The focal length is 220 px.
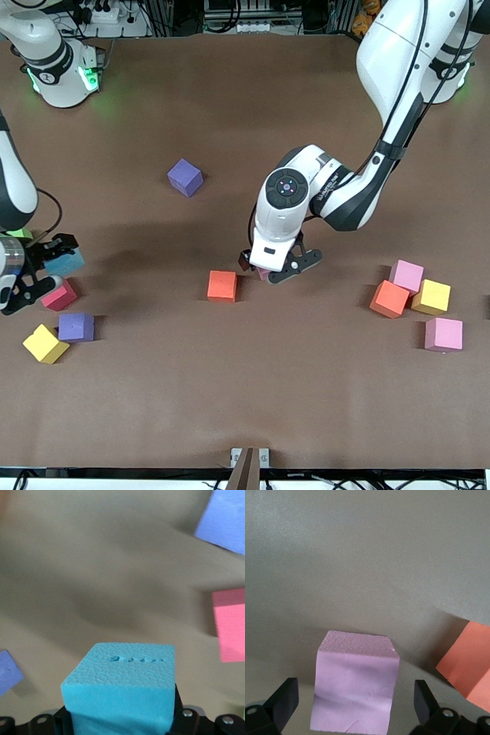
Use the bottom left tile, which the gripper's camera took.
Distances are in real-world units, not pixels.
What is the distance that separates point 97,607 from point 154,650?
180 millimetres

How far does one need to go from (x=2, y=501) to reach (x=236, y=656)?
0.36 metres

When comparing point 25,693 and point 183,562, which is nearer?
point 183,562

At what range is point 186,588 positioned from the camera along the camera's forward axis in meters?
0.26

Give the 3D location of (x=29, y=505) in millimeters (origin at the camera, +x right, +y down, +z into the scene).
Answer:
(-123, -142, 303)

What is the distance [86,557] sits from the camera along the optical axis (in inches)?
11.66

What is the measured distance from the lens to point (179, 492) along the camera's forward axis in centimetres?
22.9

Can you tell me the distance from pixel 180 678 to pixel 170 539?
0.19m

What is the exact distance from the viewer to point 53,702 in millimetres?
423

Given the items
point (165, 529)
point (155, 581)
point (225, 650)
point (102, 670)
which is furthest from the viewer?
point (155, 581)

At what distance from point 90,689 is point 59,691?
0.33 metres

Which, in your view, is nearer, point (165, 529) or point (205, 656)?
point (165, 529)

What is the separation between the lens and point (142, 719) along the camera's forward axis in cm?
11.1

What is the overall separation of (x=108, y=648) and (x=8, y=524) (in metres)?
0.27

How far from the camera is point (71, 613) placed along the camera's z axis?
336 millimetres

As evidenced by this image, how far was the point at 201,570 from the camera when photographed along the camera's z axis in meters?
0.25

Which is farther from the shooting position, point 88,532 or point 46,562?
point 46,562

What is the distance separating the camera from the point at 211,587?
0.25 meters

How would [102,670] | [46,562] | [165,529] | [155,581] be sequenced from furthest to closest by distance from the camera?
[46,562], [155,581], [165,529], [102,670]

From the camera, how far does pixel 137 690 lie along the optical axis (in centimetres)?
10.8

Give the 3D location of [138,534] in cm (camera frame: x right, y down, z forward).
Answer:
(1.9, -9.3, 26.0)

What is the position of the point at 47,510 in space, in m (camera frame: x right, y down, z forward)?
(-0.097, -0.133, 0.295)

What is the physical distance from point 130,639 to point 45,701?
0.778 feet
